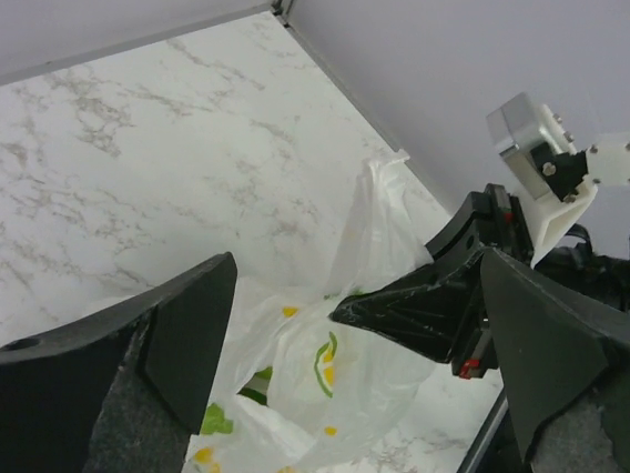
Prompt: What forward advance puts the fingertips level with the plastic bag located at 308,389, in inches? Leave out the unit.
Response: 0.7

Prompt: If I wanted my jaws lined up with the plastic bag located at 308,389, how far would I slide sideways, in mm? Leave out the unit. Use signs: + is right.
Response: -36

